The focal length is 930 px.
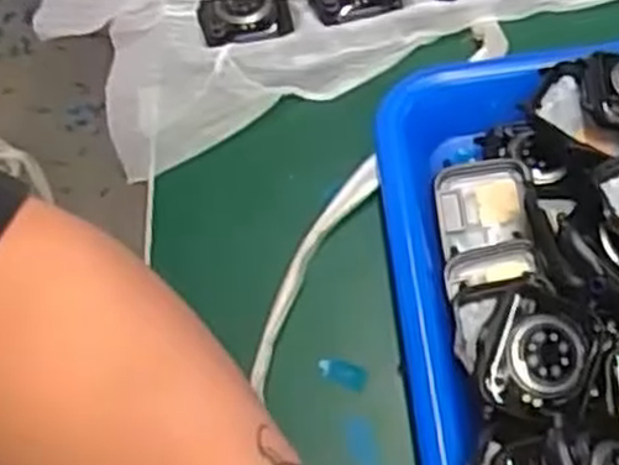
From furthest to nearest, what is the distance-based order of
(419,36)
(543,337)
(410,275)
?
(419,36)
(410,275)
(543,337)

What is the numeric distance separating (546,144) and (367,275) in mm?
84

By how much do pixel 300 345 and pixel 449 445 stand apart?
0.076 m

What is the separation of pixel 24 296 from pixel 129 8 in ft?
0.580

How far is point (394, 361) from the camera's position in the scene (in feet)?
1.088

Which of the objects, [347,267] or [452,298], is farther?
[347,267]

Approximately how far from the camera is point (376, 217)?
363 mm

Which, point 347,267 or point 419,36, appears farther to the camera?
point 419,36

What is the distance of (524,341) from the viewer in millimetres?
290

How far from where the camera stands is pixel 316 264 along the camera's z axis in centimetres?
35.2

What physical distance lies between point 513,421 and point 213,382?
3.54 inches

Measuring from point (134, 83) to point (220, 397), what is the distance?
0.179 meters

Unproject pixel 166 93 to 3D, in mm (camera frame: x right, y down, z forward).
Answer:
(-58, -58, 396)

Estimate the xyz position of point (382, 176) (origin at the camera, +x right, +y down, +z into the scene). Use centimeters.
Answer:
(2.8, -2.1, 35.2)

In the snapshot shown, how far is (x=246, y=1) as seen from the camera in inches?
16.14

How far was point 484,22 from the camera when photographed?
40.3 cm

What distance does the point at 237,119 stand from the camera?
38.3 centimetres

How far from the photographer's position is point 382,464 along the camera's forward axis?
32.0cm

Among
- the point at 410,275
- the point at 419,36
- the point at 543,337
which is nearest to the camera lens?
the point at 543,337

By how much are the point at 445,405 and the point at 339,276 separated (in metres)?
0.075

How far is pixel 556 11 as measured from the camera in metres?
0.401

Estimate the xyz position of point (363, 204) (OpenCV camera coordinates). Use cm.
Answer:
(2.1, -1.1, 36.1)
